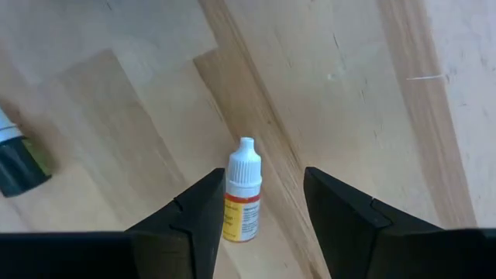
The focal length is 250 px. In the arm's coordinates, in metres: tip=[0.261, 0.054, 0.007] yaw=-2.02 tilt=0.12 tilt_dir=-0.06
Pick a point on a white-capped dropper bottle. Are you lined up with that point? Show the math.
White-capped dropper bottle: pixel (242, 193)
Going straight down, the gripper lands at: (269, 166)
Gap right in the image ≈ -0.012 m
Gap up in the image ≈ -0.007 m
Image right, in the arm's axes = (cos(yaw), sin(yaw)) = (cos(-2.02), sin(-2.02)) = (-0.434, -0.901)
Image up, in the arm's axes = (-sin(yaw), cos(yaw)) = (0.901, -0.434)
Move = gap right × image right + gap up × image up = -0.012 × (-0.434, -0.901) + (-0.007) × (0.901, -0.434) = (-0.001, 0.014) m
New position = tip + move = (0.261, 0.054) + (-0.001, 0.014) = (0.260, 0.068) m
Length of the move = √((-0.001)² + 0.014²) = 0.014 m
Lined up (within 0.02 m)? 0.014 < 0.02, so yes
